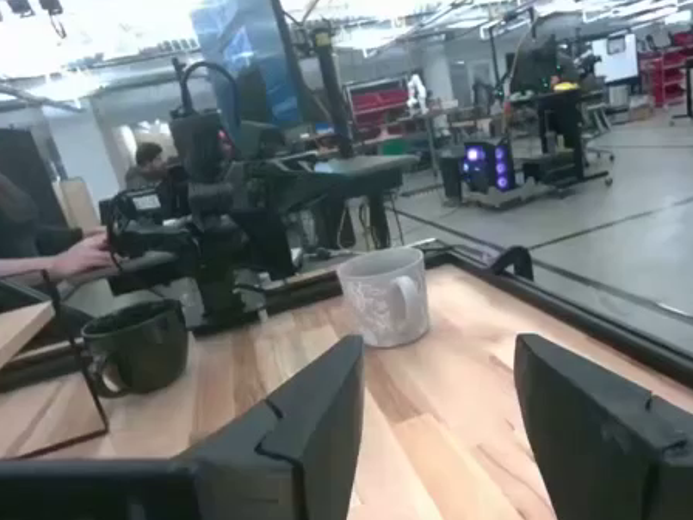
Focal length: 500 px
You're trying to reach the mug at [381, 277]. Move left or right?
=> left
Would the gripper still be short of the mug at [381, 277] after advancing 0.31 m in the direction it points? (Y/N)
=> Y.
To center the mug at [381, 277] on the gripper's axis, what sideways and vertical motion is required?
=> 0.022 m to the left, then 0.147 m down.
